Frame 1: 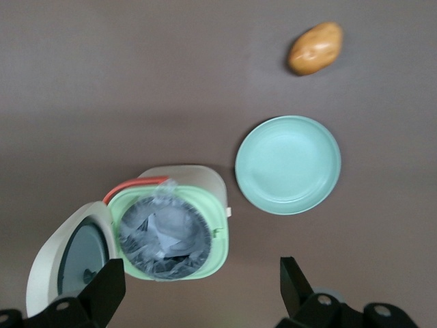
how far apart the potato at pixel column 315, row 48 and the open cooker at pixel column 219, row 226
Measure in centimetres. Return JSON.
{"result_cm": 32.3}

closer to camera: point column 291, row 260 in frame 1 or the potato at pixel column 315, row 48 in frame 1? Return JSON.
{"result": "point column 291, row 260 in frame 1"}

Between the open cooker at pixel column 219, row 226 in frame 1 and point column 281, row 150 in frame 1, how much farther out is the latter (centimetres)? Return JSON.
{"result_cm": 14.2}

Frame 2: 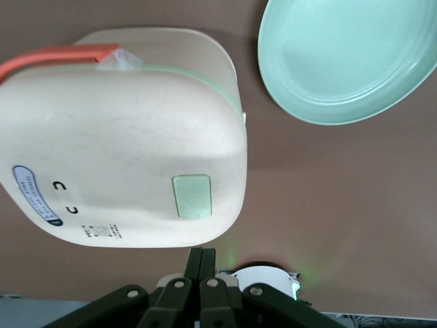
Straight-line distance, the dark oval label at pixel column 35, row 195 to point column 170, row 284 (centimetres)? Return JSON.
{"result_cm": 14.4}

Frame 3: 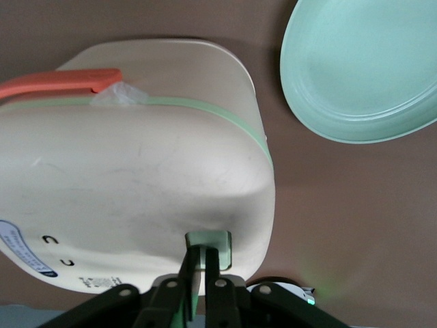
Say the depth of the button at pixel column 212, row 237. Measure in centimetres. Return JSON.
{"result_cm": 14.8}

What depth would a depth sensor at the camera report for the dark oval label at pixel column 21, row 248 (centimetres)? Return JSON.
{"result_cm": 16.0}

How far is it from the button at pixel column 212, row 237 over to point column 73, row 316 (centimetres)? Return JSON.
{"result_cm": 7.5}

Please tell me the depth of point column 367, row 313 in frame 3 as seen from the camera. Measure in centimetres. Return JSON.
{"result_cm": 66.5}

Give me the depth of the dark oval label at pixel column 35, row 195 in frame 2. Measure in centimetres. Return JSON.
{"result_cm": 19.0}

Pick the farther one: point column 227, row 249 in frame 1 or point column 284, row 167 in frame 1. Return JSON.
{"result": "point column 284, row 167 in frame 1"}

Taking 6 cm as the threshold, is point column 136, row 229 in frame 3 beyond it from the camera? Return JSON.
{"result": true}

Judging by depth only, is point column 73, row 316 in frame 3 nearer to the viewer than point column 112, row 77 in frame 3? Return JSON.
{"result": true}

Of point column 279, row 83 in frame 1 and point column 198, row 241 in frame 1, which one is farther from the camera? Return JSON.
{"result": "point column 279, row 83 in frame 1"}

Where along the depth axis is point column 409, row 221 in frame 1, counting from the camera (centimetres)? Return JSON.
{"result_cm": 55.4}

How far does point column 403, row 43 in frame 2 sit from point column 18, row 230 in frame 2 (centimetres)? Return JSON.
{"result_cm": 71.0}

